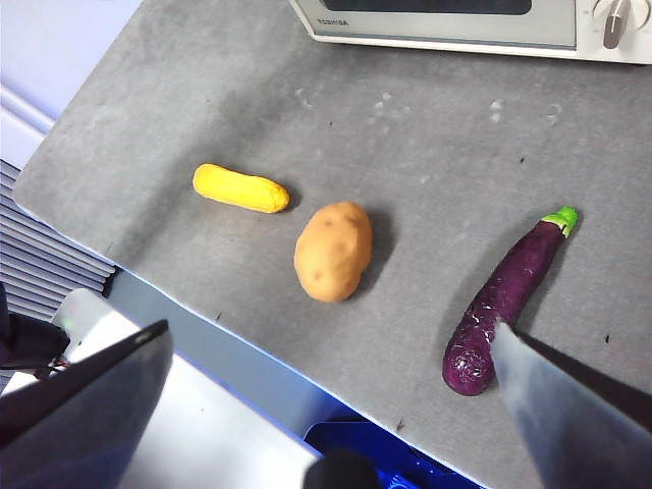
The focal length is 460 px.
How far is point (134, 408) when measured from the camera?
10.8 cm

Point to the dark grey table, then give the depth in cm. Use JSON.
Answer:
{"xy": [204, 91], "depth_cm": 65.3}

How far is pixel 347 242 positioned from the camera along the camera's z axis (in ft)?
1.267

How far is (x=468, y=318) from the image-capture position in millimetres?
335

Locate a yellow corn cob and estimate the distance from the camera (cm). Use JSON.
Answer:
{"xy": [241, 187], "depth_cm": 49.1}

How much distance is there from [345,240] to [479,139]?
0.539ft

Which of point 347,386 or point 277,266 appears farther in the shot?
point 277,266

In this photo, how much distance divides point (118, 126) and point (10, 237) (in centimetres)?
100.9

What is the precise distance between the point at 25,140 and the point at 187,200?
1.127 meters

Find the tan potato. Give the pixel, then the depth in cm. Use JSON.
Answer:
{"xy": [332, 252], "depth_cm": 38.4}

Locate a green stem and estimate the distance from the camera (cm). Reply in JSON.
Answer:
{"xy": [563, 217], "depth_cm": 34.9}

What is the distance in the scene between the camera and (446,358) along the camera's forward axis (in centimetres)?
33.4

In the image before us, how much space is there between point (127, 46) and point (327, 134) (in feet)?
1.653

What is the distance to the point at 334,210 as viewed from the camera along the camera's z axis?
40.3cm

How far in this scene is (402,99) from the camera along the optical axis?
490 millimetres

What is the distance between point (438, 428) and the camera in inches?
13.59

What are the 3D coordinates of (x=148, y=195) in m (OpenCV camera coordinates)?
(-0.247, -0.064, 0.612)

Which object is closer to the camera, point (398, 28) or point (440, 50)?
point (398, 28)

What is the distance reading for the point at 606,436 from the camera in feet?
0.285

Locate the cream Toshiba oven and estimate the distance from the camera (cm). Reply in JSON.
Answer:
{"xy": [459, 21], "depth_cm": 41.7}

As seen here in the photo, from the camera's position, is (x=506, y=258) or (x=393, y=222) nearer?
(x=506, y=258)

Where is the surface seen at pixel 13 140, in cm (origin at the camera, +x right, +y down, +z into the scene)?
(-94.9, -30.5, 136.3)
